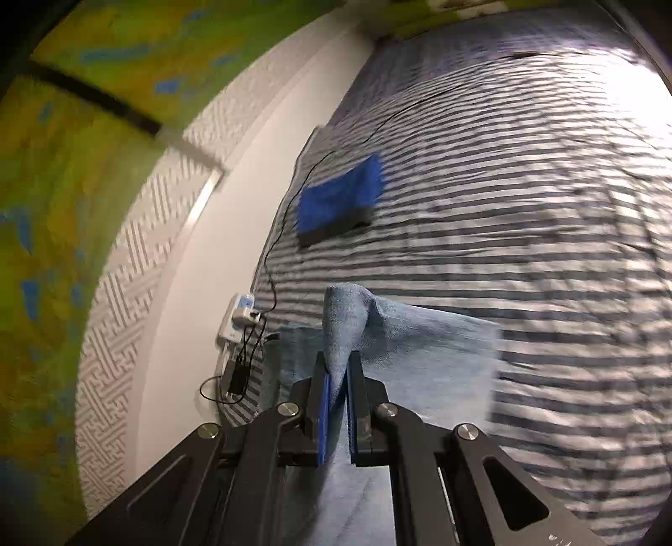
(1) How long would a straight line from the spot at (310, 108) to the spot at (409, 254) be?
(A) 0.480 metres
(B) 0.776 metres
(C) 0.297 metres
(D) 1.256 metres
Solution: B
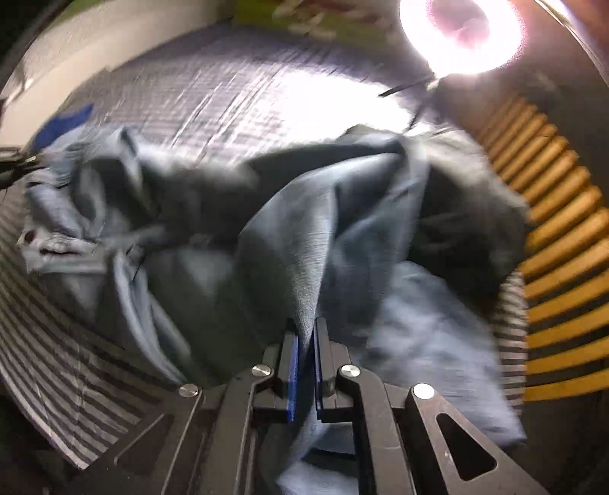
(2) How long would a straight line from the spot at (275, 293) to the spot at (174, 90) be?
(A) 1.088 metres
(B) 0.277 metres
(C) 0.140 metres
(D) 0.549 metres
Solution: D
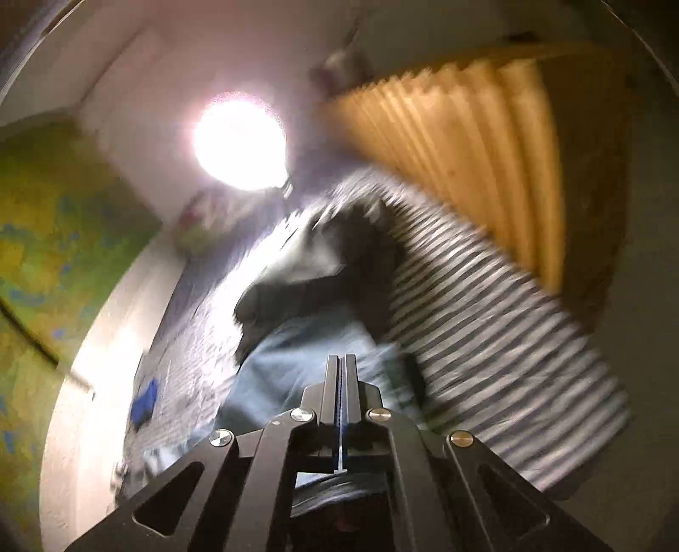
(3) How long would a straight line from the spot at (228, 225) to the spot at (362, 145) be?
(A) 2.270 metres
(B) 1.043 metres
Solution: B
